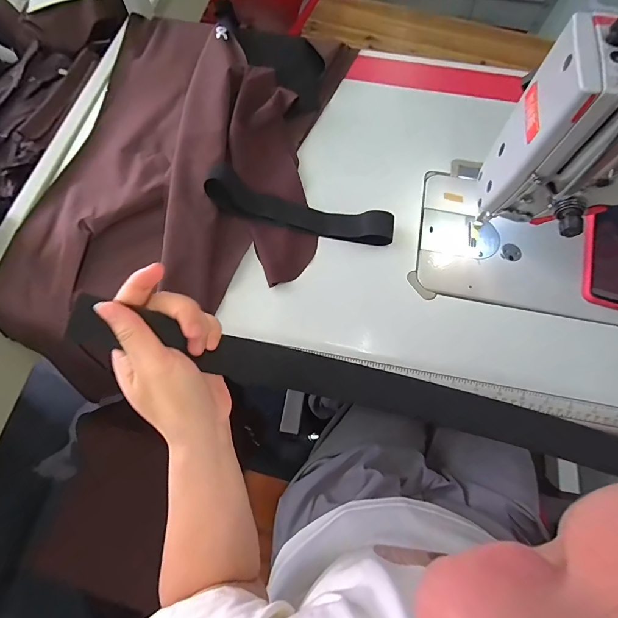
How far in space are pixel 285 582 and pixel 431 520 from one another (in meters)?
0.178

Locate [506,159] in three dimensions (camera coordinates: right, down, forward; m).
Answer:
(0.184, -0.138, 0.327)

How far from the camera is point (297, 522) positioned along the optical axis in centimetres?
46.5

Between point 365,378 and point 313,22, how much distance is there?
1.141 meters

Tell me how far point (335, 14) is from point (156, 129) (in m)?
0.848

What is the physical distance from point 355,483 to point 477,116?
0.525 metres

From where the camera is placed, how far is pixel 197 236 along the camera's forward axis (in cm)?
41.4

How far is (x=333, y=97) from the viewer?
52.7 cm

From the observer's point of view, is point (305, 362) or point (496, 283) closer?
point (305, 362)

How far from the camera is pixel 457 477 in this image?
50.3 centimetres

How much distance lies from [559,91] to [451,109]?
10.60 inches

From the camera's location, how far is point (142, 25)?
1.871 feet

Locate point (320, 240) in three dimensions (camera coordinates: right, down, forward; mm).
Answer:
(15, -86, 442)

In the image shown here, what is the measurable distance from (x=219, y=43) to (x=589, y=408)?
68.9cm

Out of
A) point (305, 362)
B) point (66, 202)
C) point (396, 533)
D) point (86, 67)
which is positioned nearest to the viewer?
point (305, 362)

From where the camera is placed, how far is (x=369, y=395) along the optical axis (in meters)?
0.298

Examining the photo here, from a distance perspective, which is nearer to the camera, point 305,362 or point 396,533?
point 305,362

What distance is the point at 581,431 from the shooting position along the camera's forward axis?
11.82 inches

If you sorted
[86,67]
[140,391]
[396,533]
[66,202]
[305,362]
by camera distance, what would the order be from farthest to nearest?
[86,67]
[66,202]
[396,533]
[305,362]
[140,391]

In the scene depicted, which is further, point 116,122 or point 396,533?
point 116,122

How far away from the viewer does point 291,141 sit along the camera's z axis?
1.610 ft

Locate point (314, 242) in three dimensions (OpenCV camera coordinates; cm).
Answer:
(0.6, -8.4, 44.2)

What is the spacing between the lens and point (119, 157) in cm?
47.1
